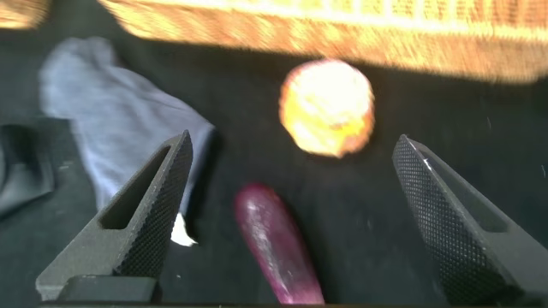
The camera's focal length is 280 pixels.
Estimate the distance from the camera to the point at <533, 209>. Answer in a sentence.
The range from the camera to the point at <533, 209> is 231 mm.
Estimate the true distance between the point at <395, 174> and the point at <185, 218>. Answer in a sentence.
The real-world distance between the point at <395, 174> and the point at <185, 218> is approximately 192 mm.
For this image, determine the depth of the point at <322, 213>. Answer in a sentence.
The z-distance from the camera to the point at <322, 213> is 247 mm.
Estimate the camera's range to the point at <160, 14>. Answer in a sentence.
The camera sees the point at <160, 14> at a depth of 230 mm.
Depth-wise, the point at <483, 271> or the point at <185, 218>: which comes first? Answer in a sentence.
When the point at <483, 271> and the point at <185, 218> are compared by distance to the camera, the closer is the point at <483, 271>.
